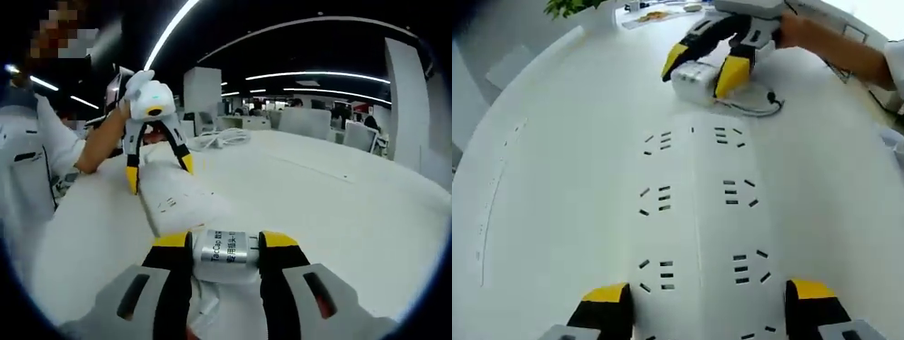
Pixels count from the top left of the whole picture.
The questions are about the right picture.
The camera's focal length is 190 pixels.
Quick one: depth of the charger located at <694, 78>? around 16.5 centimetres
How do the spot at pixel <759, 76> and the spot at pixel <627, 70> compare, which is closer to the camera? the spot at pixel <759, 76>
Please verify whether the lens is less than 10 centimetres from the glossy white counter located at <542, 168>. no
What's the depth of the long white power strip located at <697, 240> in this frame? around 9.2 centimetres
